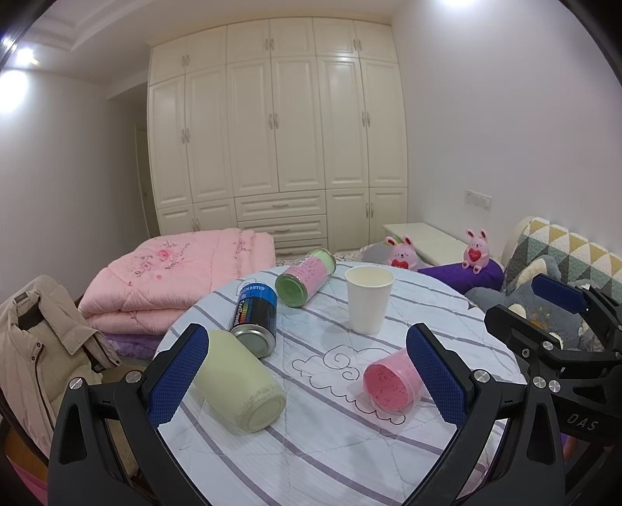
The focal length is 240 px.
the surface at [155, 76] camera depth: 145.3 centimetres
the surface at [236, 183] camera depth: 193.5 centimetres
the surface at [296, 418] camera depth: 21.2 centimetres
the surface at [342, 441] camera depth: 18.0 centimetres
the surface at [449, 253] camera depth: 118.8 centimetres
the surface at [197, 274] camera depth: 95.3 centimetres
